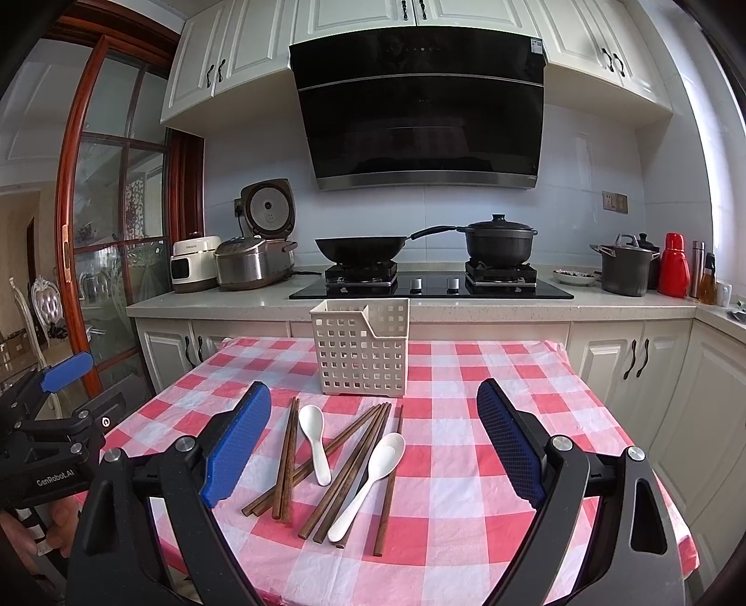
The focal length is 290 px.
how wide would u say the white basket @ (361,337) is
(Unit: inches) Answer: 5.5 in.
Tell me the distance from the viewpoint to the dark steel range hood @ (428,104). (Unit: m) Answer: 0.812 m.
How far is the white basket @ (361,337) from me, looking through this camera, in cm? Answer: 42.5 cm.
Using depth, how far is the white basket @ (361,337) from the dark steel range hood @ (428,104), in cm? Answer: 87.7 cm.
